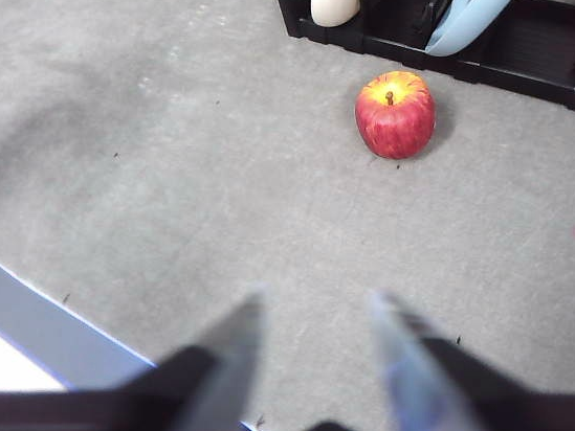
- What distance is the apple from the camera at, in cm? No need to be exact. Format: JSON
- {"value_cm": 40}
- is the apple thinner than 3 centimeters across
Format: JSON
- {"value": false}
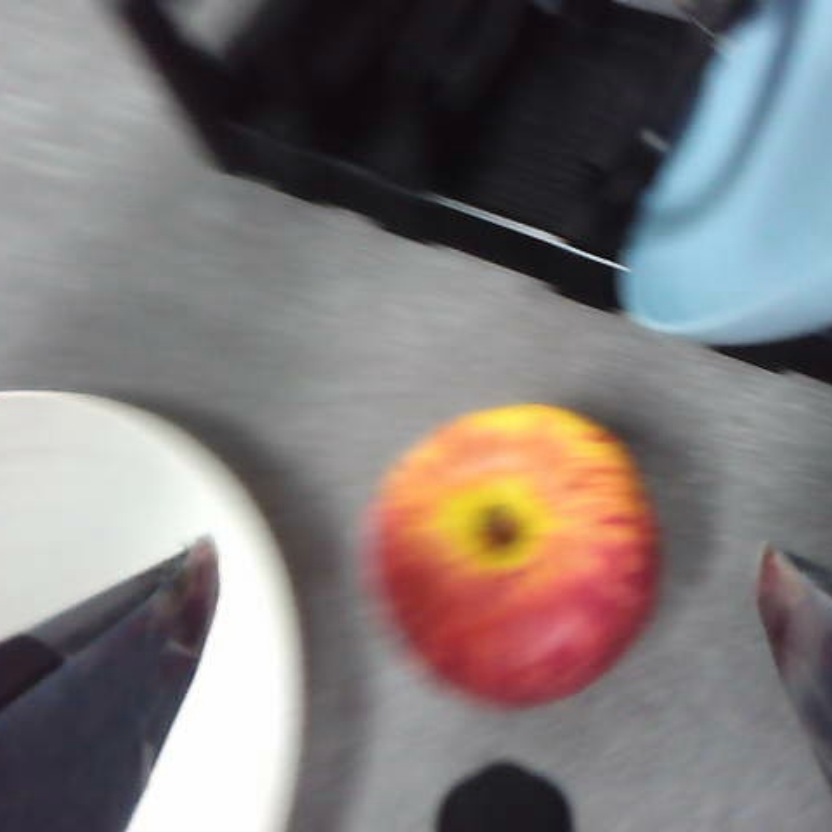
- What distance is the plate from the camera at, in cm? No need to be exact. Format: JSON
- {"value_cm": 25}
